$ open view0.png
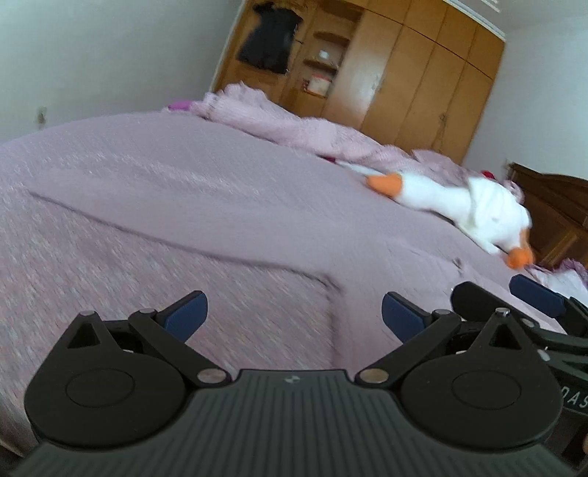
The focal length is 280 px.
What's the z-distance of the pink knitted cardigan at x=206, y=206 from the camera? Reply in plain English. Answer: 39 centimeters, roughly.
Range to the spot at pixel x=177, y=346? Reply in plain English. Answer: Around 7 centimeters.
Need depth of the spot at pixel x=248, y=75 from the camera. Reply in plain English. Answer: Roughly 308 centimeters.
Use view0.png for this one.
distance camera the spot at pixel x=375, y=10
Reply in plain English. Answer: Depth: 212 centimeters.
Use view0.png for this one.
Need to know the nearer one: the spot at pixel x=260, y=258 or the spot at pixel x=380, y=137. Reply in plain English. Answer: The spot at pixel x=260, y=258 is in front.
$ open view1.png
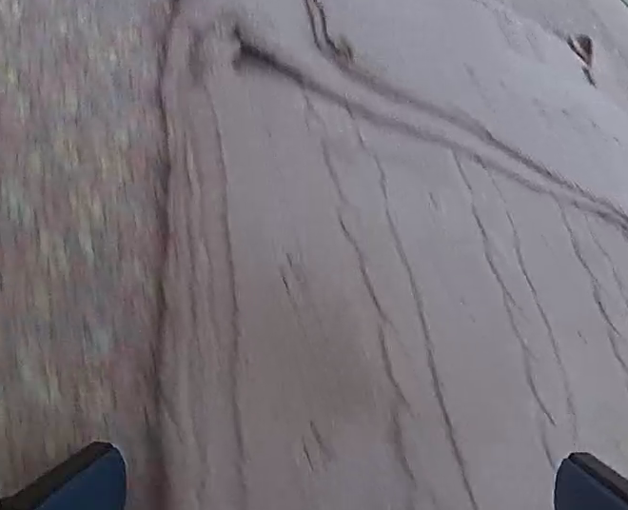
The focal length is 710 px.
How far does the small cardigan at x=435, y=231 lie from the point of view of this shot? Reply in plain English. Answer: It's about 27 centimeters away.
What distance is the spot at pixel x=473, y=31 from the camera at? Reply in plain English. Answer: Roughly 42 centimeters.
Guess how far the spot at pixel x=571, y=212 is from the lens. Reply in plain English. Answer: Looks like 35 centimeters.
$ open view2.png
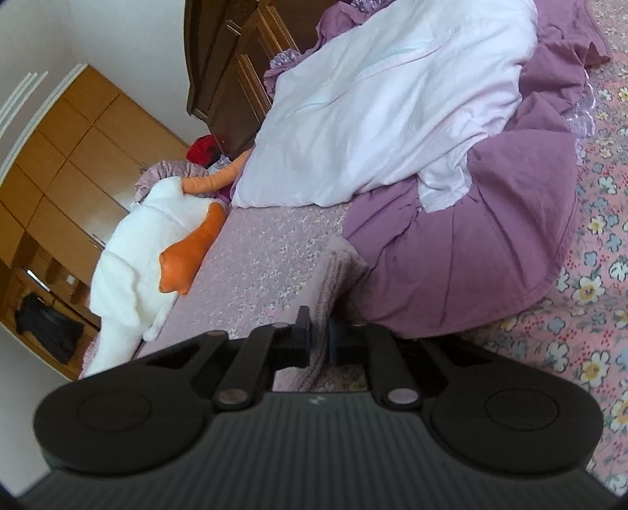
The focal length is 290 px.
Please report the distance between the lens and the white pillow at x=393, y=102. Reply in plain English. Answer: About 21 centimeters from the camera.
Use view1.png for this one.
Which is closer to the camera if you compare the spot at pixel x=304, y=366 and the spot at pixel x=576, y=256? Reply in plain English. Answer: It looks like the spot at pixel x=304, y=366 is nearer.
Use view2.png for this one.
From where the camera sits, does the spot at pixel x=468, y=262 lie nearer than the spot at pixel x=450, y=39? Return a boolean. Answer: True
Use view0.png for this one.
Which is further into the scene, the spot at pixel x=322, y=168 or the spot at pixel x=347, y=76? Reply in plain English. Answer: It's the spot at pixel x=347, y=76.
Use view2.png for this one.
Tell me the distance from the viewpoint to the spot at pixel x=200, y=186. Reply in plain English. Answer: Maybe 80 centimeters.
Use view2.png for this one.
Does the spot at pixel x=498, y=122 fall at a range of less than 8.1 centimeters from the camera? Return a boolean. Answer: False
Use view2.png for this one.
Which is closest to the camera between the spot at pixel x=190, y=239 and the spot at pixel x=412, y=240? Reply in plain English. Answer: The spot at pixel x=412, y=240, by the look of it.
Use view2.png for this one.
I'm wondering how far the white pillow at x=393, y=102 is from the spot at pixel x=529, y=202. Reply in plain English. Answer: I'd say 16 centimeters.
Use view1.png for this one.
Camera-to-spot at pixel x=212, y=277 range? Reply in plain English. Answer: It's roughly 19 centimeters from the lens.
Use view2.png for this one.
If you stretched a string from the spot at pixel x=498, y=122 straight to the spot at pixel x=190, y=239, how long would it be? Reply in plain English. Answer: It's about 62 centimeters.
